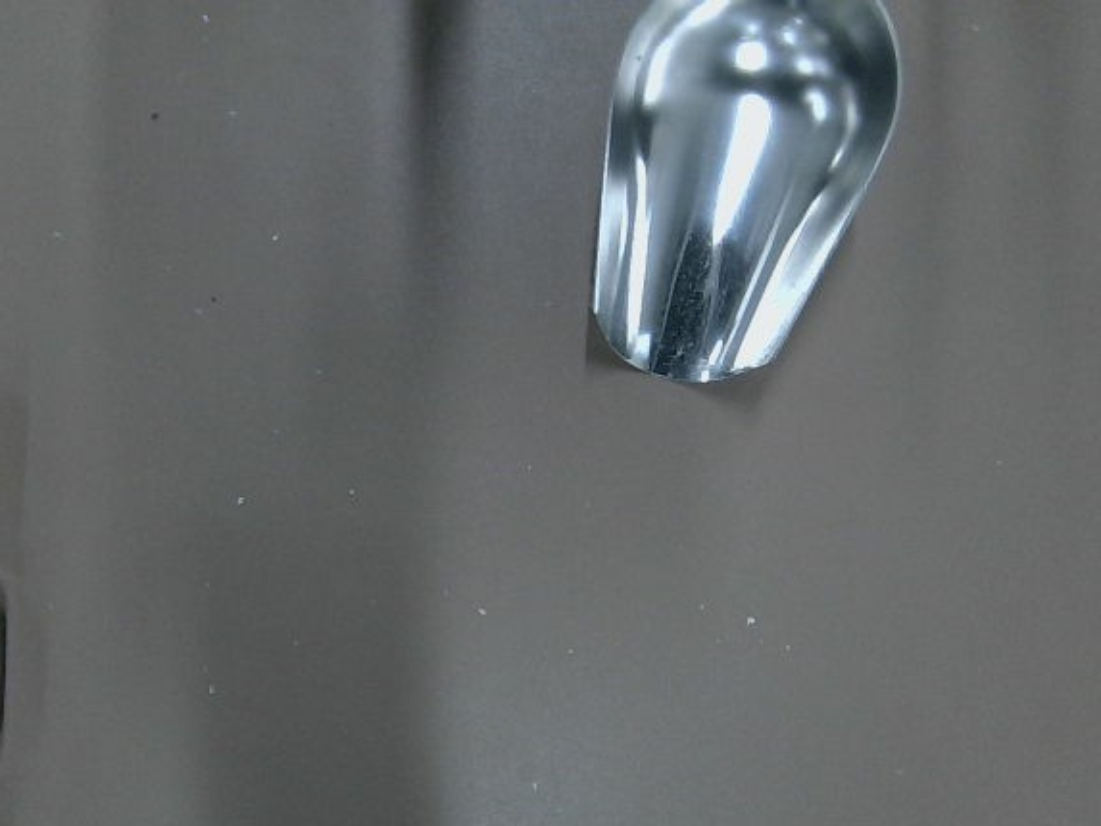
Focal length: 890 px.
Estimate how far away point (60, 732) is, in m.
0.346
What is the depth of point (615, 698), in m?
0.343
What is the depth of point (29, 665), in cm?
34.7
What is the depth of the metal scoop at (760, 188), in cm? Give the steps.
Actual span ≈ 9.1 cm
Edge pixels: (607, 171), (859, 199)
Span in pixels = √((859 − 607)² + (199 − 171)²) = 254 px
Distance = focal length × actual span ÷ span in pixels = 890 × 9.1 ÷ 254 = 31.9 cm
